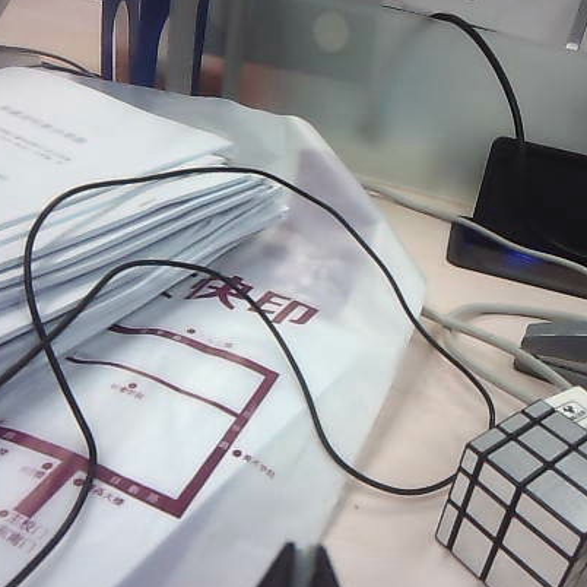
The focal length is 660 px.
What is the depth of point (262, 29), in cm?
63.4
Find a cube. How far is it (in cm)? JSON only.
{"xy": [542, 497], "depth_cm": 25.4}
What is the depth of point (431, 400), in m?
0.386
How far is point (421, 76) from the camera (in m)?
0.629
